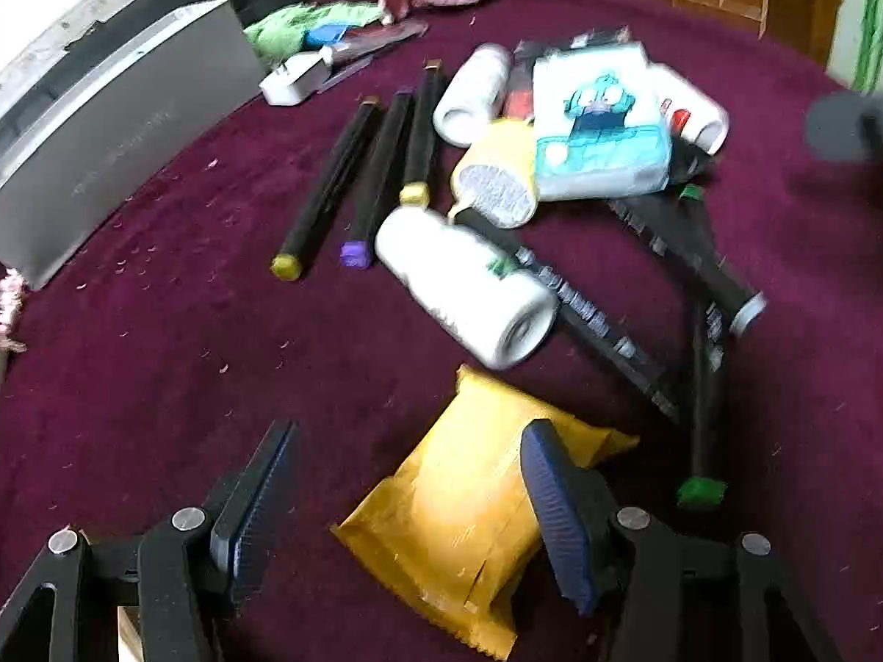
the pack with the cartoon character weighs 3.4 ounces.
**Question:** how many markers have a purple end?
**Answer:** just one

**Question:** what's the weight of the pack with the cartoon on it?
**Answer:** 3.4 ounces

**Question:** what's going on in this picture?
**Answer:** a gripper is over a dark purple cloth with a shiny packet, some markers, bottles, a pack with a cartoon on it and a grey box.

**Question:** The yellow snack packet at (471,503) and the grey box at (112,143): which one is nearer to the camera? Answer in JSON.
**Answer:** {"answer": "yellow snack packet"}

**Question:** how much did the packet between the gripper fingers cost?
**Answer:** i can't tell its price from the photo.

